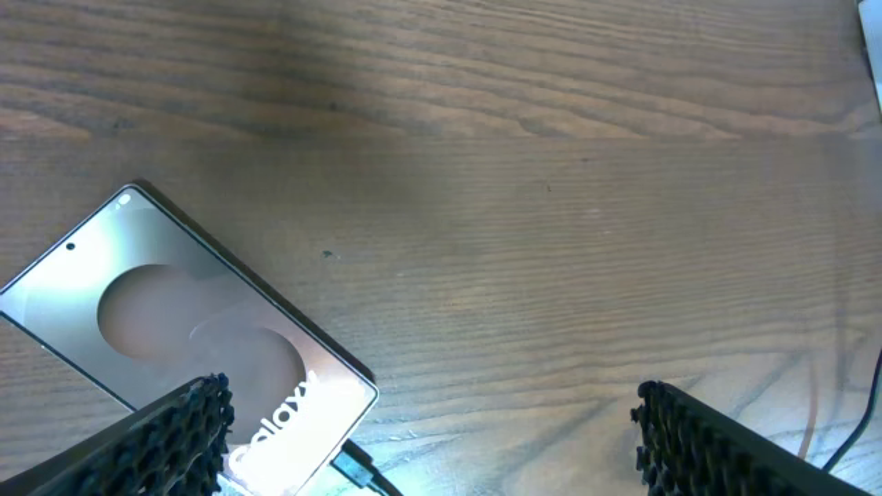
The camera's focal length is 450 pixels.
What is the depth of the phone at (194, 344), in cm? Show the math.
Physical span ≈ 16.1 cm
Edge pixels: (61, 240), (333, 453)
Span in the image = √((333 − 61)² + (453 − 240)²) = 345 px
Depth = focal length × physical span ÷ span in the image = 450 × 16.1 ÷ 345 = 21.0 cm
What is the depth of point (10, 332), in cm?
19.8
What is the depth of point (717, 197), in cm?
35.8
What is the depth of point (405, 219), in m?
0.267
